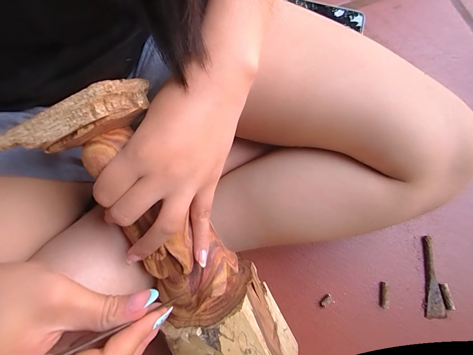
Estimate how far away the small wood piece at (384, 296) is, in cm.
35.1
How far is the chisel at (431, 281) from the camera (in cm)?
36.1
